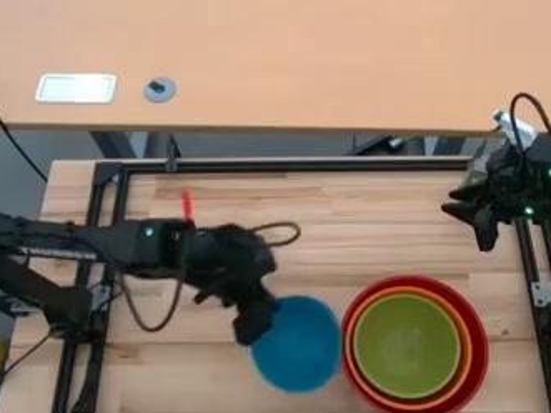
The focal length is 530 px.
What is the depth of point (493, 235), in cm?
73.9
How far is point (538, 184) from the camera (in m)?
0.748
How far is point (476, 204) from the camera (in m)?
0.771
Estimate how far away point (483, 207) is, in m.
0.748
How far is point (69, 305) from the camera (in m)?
0.891
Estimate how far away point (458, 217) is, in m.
0.819
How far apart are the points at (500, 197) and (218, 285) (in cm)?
42.2
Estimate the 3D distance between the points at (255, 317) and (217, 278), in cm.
7.8
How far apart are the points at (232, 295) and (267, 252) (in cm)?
8.5
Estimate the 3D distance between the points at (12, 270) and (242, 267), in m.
0.338
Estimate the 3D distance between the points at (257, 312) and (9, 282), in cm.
36.4
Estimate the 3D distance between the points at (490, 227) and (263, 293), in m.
0.340
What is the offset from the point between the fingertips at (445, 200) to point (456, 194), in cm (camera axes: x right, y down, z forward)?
1.9, -1.1, 0.3
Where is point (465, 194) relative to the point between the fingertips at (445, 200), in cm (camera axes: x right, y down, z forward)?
3.1, -1.0, -0.3
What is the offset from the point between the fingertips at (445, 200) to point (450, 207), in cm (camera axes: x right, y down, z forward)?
0.0, 1.3, -3.1
